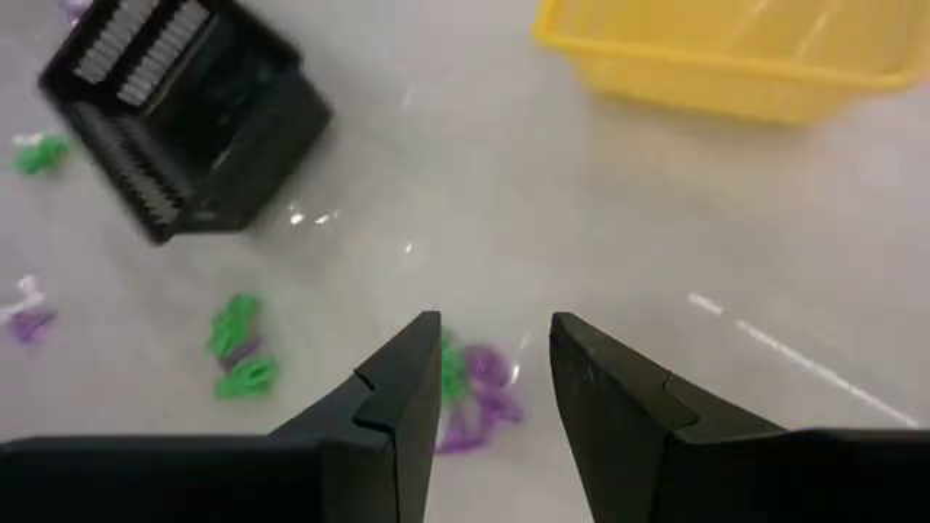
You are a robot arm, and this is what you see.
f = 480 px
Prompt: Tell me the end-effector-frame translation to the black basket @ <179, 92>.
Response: 18.8 cm left, 4.9 cm up, 21.5 cm forward.

